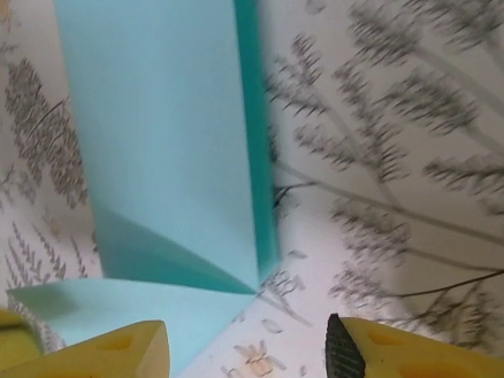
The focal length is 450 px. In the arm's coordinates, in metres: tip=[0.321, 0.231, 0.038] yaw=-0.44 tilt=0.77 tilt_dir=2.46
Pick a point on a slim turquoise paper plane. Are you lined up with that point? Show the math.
Slim turquoise paper plane: pixel (155, 7)
Going straight down, the gripper lands at: (323, 287)
Gap right in the image ≈ -0.055 m
Gap up in the image ≈ 0.069 m
Image right, in the arm's axes = (cos(yaw), sin(yaw)) = (cos(-0.44), sin(-0.44)) = (0.905, -0.426)
Image up, in the arm's axes = (-sin(yaw), cos(yaw)) = (0.426, 0.905)
Move = gap right × image right + gap up × image up = -0.055 × (0.905, -0.426) + 0.069 × (0.426, 0.905) = (-0.020, 0.086) m
Goal = tip + move = (0.321, 0.231) + (-0.020, 0.086) = (0.301, 0.317) m
Length of the move = √((-0.020)² + 0.086²) = 0.088 m
Lined up (within 0.02 m)? 0.088 ≥ 0.02, so no
